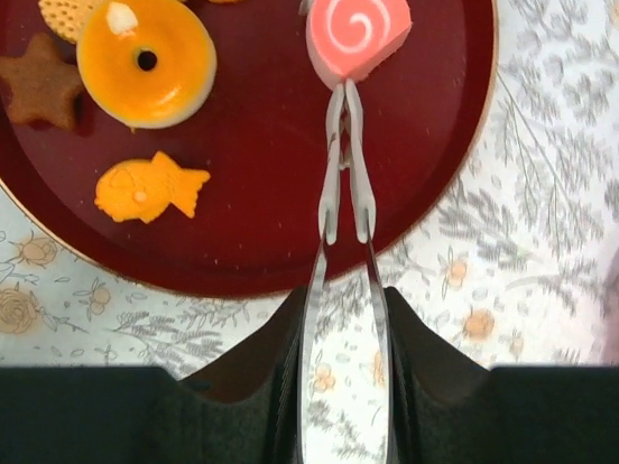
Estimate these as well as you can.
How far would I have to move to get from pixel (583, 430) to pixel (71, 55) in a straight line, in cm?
~32.2 cm

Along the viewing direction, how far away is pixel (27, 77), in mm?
Pixel (27, 77) sits about 275 mm away.

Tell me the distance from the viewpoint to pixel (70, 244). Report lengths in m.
Close to 0.275 m.

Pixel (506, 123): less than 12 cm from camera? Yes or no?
no

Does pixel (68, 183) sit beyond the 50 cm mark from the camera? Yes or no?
no

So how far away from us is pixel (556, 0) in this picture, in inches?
Estimated at 11.6 in.

